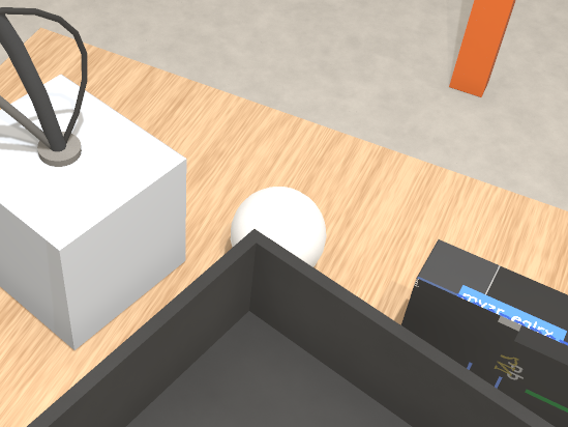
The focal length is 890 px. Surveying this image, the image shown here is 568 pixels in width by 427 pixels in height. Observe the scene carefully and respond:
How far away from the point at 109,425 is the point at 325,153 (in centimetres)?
30.4

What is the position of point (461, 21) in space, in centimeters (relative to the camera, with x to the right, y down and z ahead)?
(47.7, -51.6, 245.4)

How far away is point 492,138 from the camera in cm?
214.3

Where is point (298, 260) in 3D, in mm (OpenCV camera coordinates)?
(9, 29, 557)

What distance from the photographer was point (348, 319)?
546 millimetres

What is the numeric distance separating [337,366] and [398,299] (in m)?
0.082

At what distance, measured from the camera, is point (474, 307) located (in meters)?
0.532

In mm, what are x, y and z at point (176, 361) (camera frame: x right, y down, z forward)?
(-68, 93, 558)

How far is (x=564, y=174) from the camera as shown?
6.821 ft

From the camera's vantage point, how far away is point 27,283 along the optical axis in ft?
1.875

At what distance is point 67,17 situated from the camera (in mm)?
2327

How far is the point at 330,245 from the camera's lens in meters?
0.667

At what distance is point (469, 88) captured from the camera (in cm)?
223.3

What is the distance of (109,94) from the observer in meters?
0.760

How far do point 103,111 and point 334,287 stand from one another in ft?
0.630

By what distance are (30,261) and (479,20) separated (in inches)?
68.12
